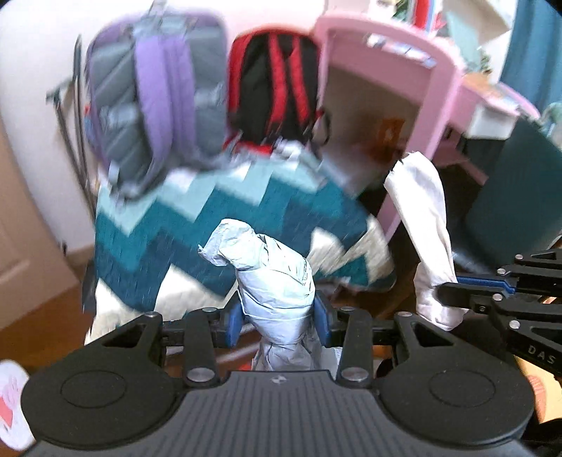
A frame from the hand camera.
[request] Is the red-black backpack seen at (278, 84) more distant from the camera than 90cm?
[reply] no
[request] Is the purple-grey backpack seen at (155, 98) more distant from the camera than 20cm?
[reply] yes
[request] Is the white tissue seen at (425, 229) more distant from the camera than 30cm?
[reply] no
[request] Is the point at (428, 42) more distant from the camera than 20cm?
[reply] yes
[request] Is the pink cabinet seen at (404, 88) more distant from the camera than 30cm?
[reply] yes
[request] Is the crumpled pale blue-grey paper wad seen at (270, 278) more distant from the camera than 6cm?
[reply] yes
